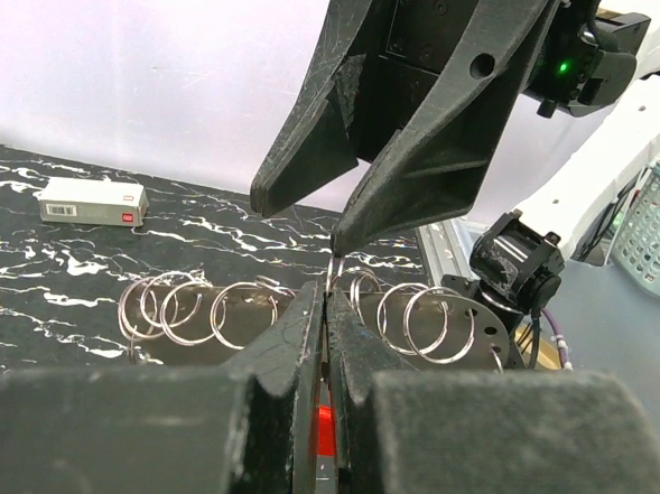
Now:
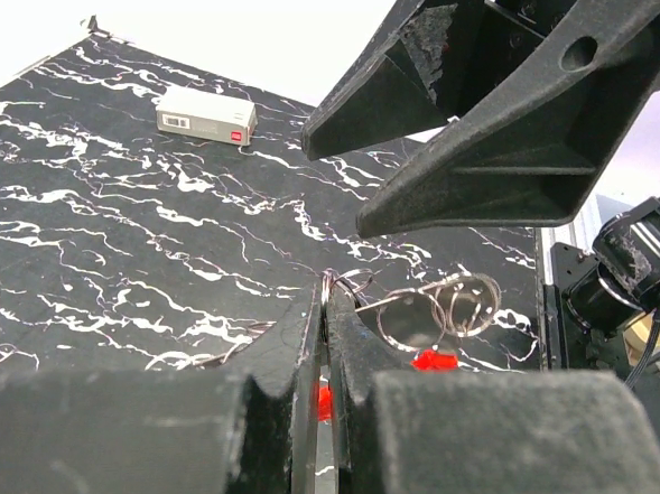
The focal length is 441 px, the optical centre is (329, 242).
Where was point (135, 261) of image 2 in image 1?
[20, 351]
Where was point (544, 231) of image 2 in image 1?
[432, 267]
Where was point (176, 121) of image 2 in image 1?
[61, 209]
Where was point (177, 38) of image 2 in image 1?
[58, 137]
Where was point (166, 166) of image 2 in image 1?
[52, 253]
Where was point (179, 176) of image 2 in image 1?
[68, 261]
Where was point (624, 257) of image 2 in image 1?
[495, 266]
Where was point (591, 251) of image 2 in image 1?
[473, 277]
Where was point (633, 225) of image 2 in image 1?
[496, 239]
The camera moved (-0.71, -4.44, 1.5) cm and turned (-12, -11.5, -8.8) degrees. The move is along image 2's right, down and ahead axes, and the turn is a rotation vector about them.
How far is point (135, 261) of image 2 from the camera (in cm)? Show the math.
Match in image 1: (20, 351)
Lens distortion: small
Corrected for the turn = (20, 351) rotated by (12, 11.5, 8.8) degrees = (136, 214)
Shift in y = 214 - 261 = -47 px
Pixels from centre = 214 - 242 = -28 px
Depth = (focal length · move down - pixels from centre · move ahead) / shift = (441 · (-4.44) - (-28) · 1.5) / (-47) = (-1958.04 - (-42)) / (-47) = -1916.04 / (-47) = 40.8 cm
